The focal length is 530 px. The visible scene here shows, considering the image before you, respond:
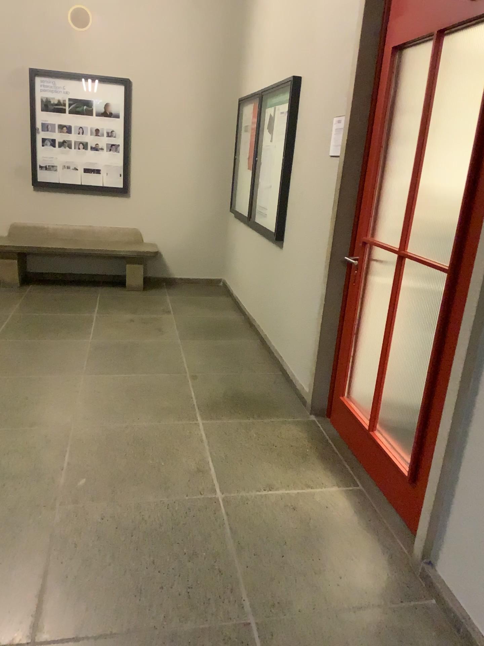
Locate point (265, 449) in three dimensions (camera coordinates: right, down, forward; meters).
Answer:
(0.12, 0.70, 2.80)

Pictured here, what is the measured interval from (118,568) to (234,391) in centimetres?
163

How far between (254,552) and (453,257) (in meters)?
1.35

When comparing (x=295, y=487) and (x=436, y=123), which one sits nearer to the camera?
(x=436, y=123)

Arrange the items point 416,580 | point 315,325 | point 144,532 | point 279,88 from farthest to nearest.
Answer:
point 279,88, point 315,325, point 144,532, point 416,580

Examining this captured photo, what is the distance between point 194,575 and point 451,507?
95 centimetres

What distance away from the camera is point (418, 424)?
7.00 feet

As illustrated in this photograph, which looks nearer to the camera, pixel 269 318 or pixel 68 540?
pixel 68 540

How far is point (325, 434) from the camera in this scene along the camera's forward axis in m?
3.01

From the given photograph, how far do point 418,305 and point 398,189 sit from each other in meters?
0.60

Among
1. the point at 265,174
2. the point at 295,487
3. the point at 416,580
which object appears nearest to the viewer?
the point at 416,580

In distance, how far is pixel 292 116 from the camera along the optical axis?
3775 millimetres

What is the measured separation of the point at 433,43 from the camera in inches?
82.3

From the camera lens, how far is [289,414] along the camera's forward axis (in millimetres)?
3219

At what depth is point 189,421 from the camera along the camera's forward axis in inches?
119

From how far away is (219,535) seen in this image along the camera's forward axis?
2.14 meters

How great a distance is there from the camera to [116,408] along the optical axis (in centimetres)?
309

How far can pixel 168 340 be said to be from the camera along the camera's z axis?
4246 millimetres

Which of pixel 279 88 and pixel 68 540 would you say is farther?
pixel 279 88

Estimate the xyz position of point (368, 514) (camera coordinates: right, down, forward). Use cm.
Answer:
(56, 87, 233)

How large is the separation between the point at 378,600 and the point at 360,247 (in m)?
1.62

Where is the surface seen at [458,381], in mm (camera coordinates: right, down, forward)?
(732, 219, 1787)

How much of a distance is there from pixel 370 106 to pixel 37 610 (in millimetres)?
2586
